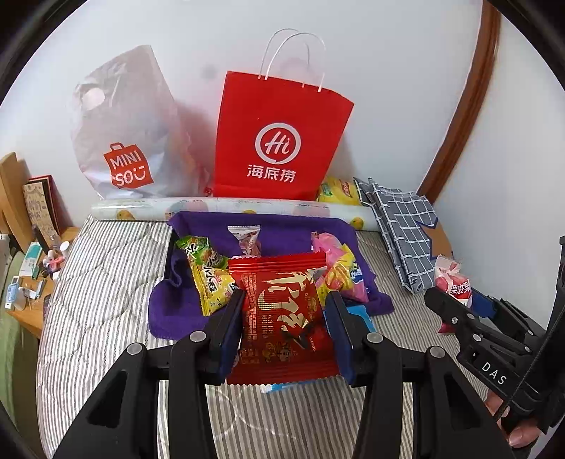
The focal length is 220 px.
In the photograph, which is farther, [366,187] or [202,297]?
[366,187]

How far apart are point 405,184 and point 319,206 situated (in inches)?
16.88

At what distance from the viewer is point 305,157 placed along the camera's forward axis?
0.409m

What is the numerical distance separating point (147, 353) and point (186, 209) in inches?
13.30

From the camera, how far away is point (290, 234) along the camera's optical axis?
42.8 cm

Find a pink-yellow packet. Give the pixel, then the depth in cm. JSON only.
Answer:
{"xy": [341, 272], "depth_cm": 30.1}

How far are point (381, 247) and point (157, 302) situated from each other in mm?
476

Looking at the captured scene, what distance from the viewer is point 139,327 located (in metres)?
0.230

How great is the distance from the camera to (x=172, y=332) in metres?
0.227

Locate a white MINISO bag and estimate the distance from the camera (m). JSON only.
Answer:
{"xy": [123, 134], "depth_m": 0.258}

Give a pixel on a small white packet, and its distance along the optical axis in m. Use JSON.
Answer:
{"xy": [245, 238], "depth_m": 0.285}

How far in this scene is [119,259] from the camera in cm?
29.5

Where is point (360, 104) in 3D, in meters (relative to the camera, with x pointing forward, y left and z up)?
(0.464, -0.197, 0.322)

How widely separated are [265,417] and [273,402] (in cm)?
2.4

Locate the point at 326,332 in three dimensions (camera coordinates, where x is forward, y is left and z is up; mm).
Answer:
(96, -22, -50)

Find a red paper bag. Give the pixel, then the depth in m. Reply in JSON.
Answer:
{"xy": [279, 137], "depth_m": 0.376}

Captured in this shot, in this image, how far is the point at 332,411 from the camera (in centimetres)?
20.4

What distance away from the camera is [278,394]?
215 mm

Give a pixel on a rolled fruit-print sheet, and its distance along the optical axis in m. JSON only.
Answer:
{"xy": [229, 206], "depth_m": 0.394}

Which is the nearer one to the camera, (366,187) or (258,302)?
(258,302)

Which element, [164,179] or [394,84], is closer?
[164,179]

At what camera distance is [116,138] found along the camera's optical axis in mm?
261

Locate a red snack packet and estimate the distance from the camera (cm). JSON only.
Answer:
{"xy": [280, 318], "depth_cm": 9.9}
